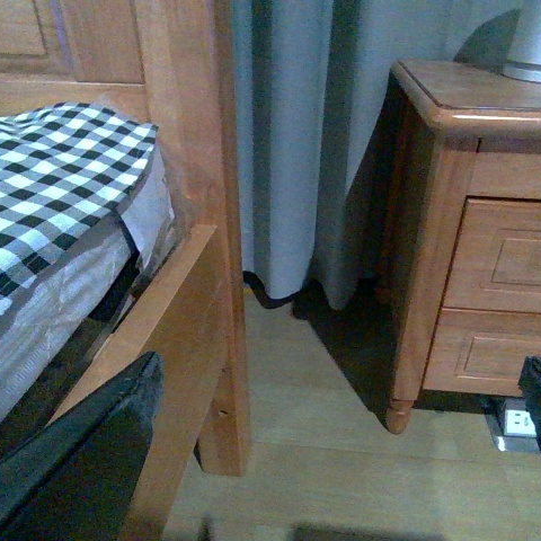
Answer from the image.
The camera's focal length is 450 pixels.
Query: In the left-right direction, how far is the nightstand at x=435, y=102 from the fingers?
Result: Right: 12.3cm
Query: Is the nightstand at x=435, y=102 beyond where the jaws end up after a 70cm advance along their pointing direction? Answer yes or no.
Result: No
